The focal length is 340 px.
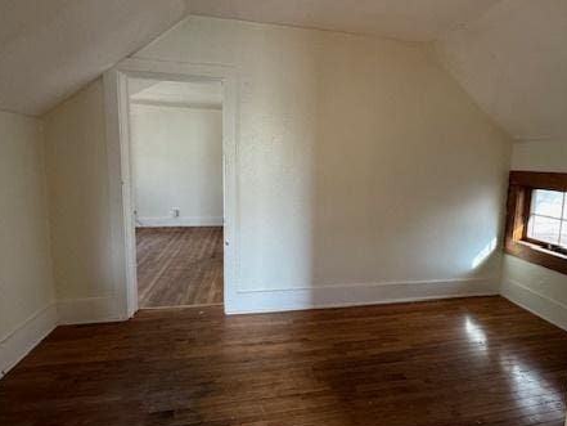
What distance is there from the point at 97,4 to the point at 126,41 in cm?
55

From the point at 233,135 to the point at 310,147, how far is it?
0.61 metres

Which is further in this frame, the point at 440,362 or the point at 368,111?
the point at 368,111

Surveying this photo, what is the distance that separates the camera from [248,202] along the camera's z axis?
110 inches

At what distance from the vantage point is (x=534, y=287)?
2793mm

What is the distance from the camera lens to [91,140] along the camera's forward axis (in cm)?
262

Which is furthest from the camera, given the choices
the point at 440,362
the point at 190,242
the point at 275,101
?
the point at 190,242

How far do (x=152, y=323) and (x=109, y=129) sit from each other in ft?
4.83

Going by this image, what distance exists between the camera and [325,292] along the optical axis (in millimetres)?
2976

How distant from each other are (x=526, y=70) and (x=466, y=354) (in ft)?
6.48

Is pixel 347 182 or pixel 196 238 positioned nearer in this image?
pixel 347 182

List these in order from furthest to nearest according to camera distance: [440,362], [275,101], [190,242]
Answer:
[190,242]
[275,101]
[440,362]

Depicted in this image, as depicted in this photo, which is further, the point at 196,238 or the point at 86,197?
the point at 196,238

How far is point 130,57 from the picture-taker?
250 cm

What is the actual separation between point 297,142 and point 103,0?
4.86 ft

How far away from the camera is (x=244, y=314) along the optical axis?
2.91 metres

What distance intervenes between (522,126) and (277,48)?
7.04 feet

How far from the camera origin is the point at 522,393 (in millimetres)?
1873

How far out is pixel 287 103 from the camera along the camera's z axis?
2.67 metres

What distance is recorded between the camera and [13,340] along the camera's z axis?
7.62 feet

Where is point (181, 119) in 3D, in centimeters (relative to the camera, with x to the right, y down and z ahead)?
(-178, -171, 637)

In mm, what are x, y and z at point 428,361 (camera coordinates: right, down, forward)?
(957, 960, 2193)

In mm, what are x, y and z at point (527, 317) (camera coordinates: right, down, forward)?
(2077, 881, 2729)
